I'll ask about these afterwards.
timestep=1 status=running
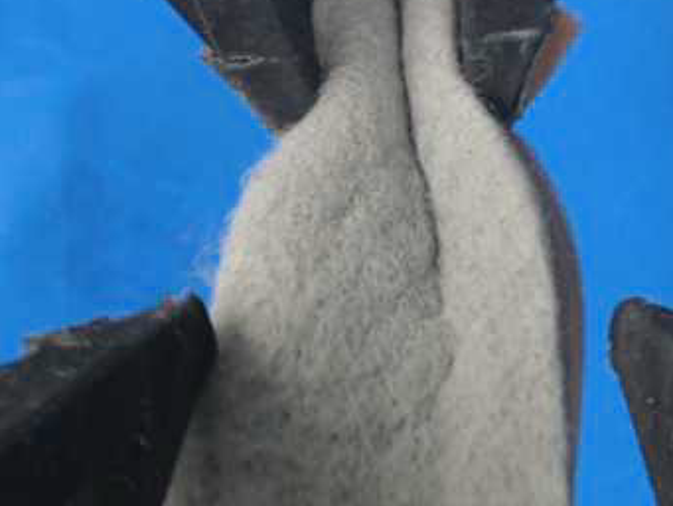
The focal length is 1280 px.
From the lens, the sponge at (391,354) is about 16 centimetres away.
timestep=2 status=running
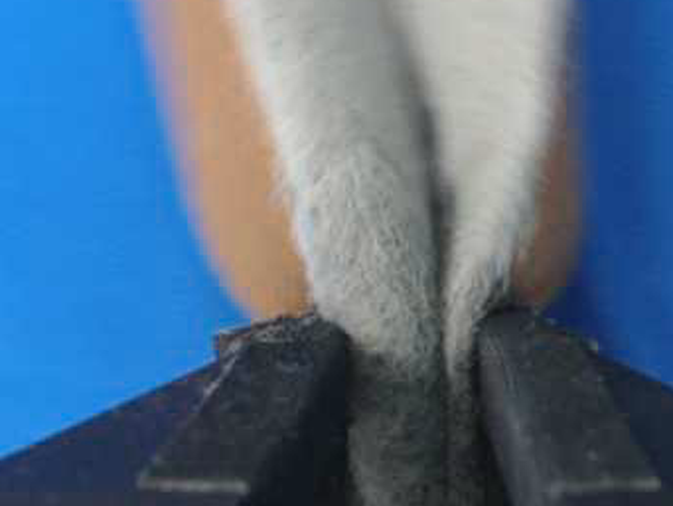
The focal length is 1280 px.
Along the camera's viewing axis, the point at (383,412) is 15 centimetres out.
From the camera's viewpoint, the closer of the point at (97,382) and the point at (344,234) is the point at (344,234).
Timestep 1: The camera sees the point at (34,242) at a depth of 35 centimetres.
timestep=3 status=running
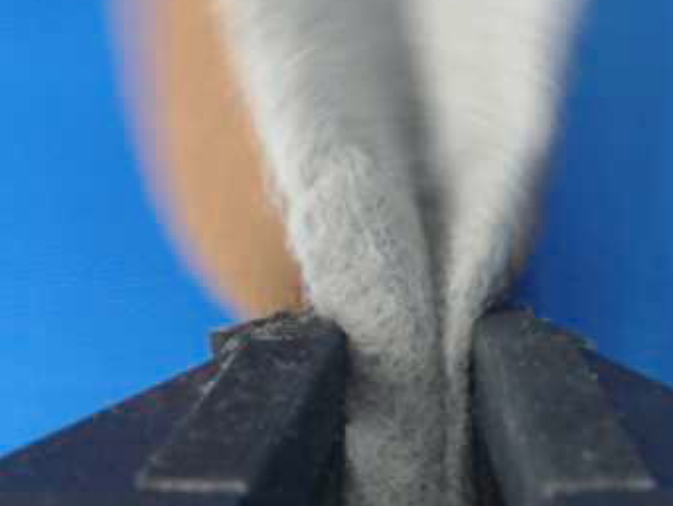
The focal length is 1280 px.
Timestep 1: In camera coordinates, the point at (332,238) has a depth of 16 centimetres.
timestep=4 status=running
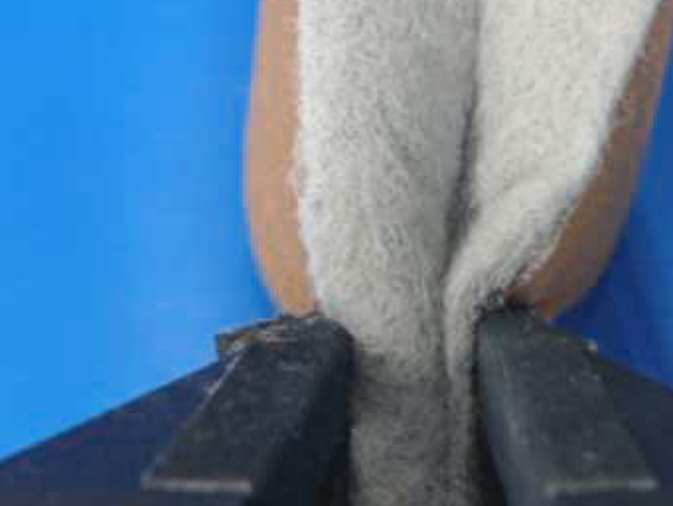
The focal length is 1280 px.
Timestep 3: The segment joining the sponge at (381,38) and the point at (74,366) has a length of 6 centimetres.
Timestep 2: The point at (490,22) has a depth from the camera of 16 centimetres.
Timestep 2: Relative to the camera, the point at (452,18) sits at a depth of 16 centimetres.
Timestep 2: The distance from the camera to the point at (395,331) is 15 centimetres.
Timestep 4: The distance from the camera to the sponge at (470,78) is 16 centimetres.
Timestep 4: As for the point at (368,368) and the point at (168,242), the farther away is the point at (168,242).
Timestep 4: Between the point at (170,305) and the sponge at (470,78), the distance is 5 centimetres.
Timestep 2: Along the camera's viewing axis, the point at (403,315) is 15 centimetres out.
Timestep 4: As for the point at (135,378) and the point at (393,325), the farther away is the point at (135,378).
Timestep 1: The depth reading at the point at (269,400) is 17 centimetres.
